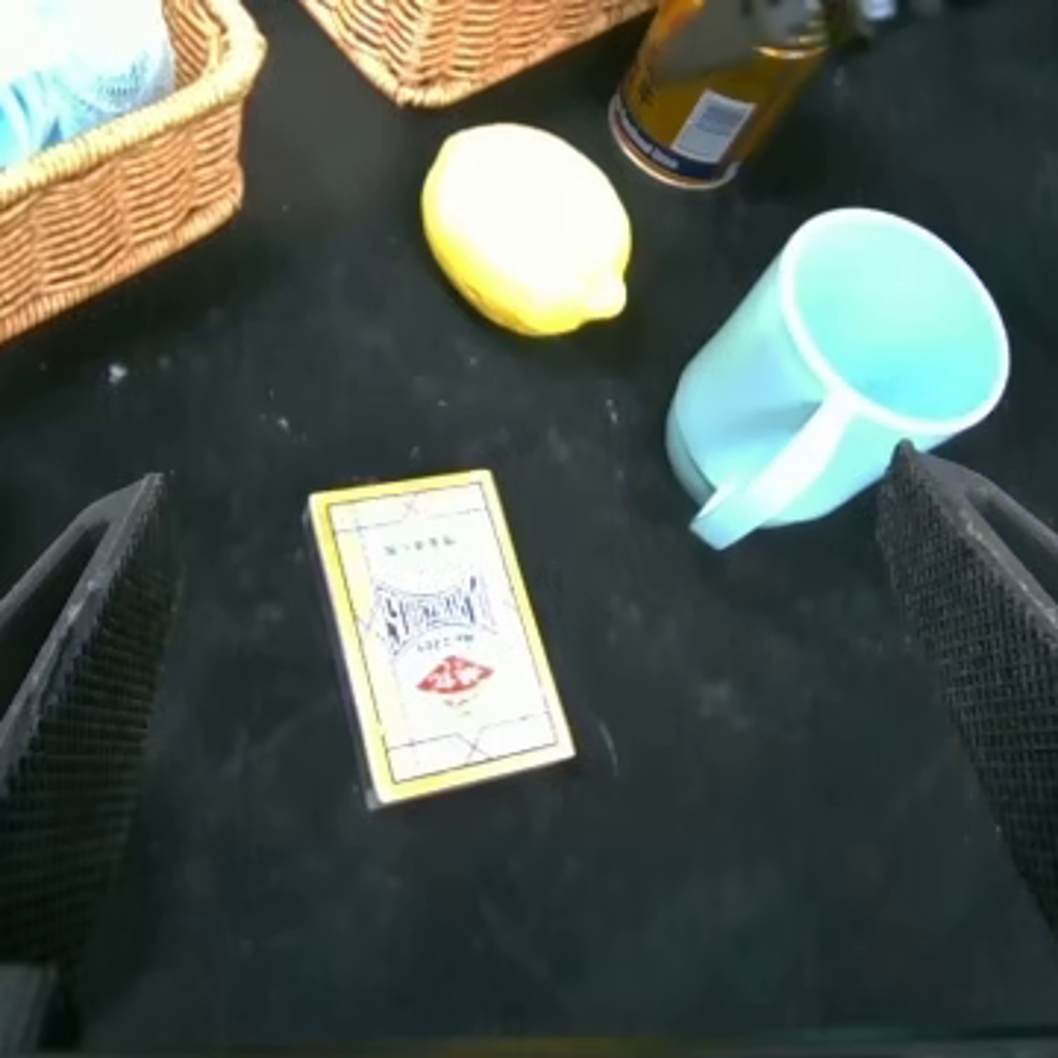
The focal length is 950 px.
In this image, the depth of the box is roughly 28.9 cm.
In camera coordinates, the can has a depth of 38.7 cm.
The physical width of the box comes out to 6.1 cm.
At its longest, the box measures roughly 9.7 cm.
